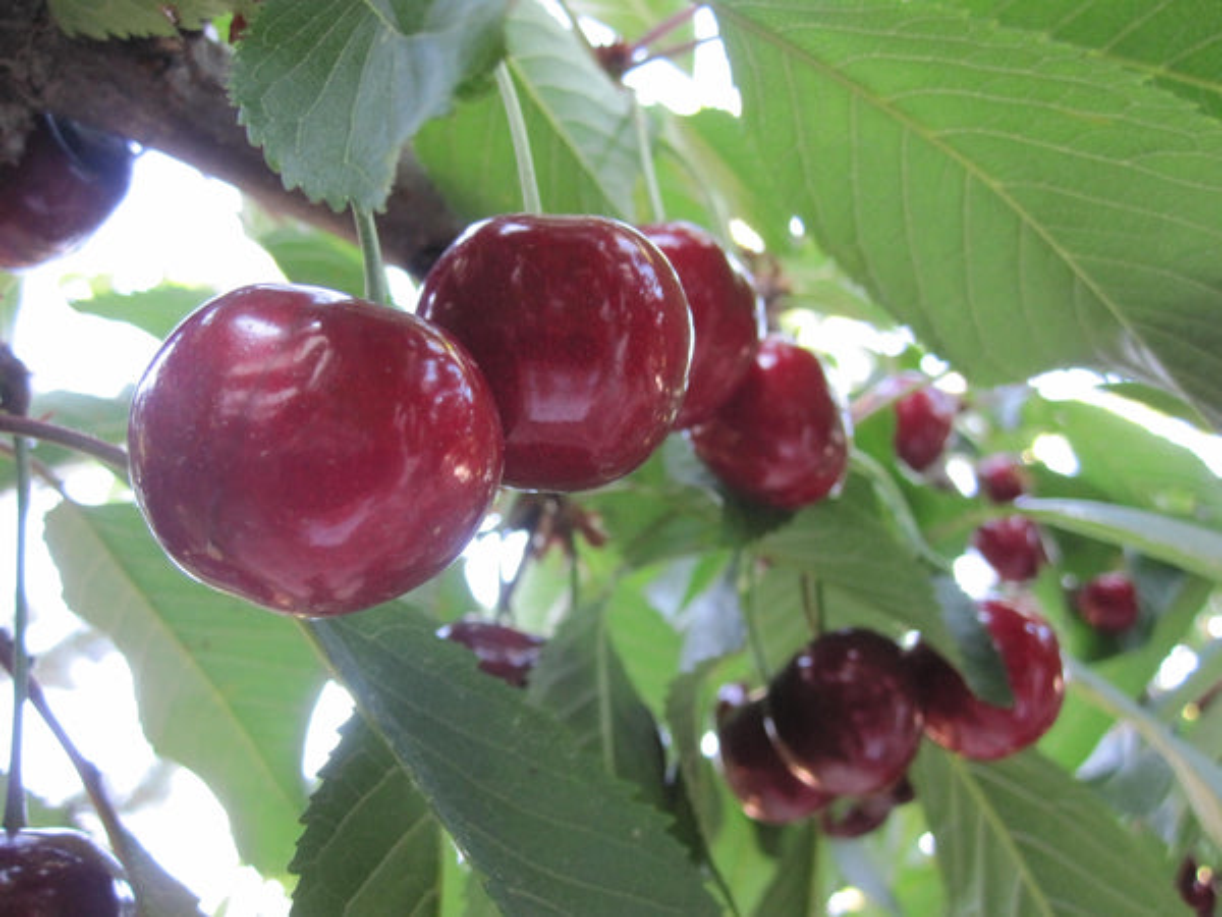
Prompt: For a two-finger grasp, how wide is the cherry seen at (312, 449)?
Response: 0.025m

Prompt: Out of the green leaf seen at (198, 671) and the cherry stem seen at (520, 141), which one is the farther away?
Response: The green leaf

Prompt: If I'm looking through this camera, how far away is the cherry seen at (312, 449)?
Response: 0.129m

